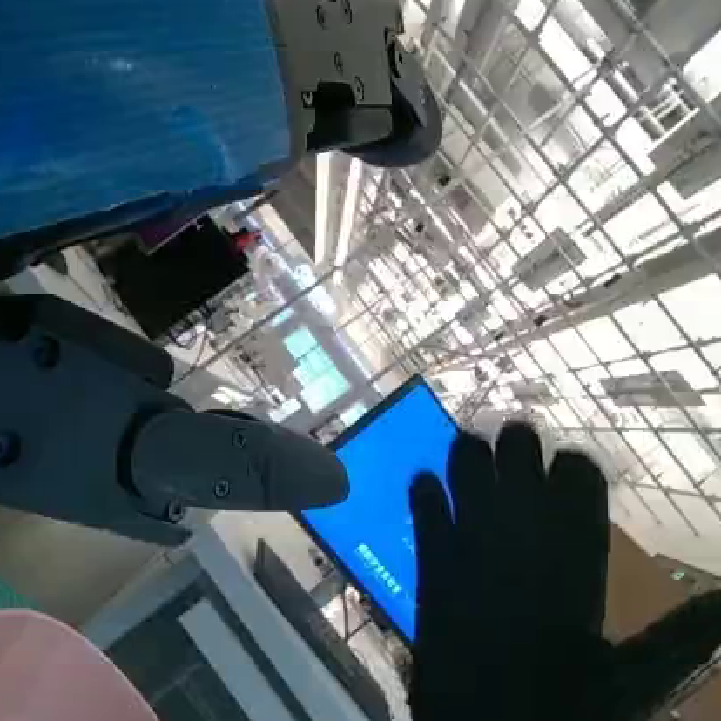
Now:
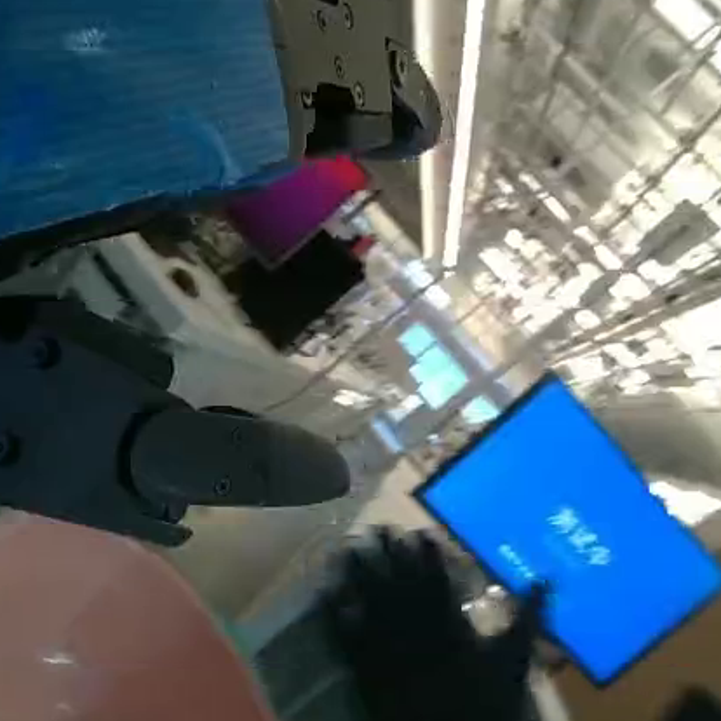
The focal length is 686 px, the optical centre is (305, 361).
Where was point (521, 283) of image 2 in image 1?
[405, 295]
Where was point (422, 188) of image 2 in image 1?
[317, 193]
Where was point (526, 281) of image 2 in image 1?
[410, 294]
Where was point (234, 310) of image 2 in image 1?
[106, 293]
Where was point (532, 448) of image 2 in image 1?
[396, 450]
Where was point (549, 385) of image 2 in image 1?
[416, 390]
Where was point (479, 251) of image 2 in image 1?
[368, 261]
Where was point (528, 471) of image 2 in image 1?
[391, 473]
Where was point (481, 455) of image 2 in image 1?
[346, 455]
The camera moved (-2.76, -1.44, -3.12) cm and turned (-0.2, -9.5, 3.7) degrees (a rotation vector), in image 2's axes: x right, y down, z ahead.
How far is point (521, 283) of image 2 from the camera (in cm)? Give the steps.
Same point in image 1: (405, 295)
Lens distortion: small
Without the rotation = (405, 295) rotated by (0.2, 9.5, -3.7) degrees = (520, 280)
Shift in y = 280 - 283 = -3 px, too small to triangulate
Depth ≈ 583.7 cm
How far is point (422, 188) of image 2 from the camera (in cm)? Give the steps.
Same point in image 1: (317, 193)
Lens distortion: small
Without the rotation = (317, 193) rotated by (0.2, 9.5, -3.7) degrees = (421, 184)
Shift in y = 184 - 188 = -4 px, too small to triangulate
Depth ≈ 562.3 cm
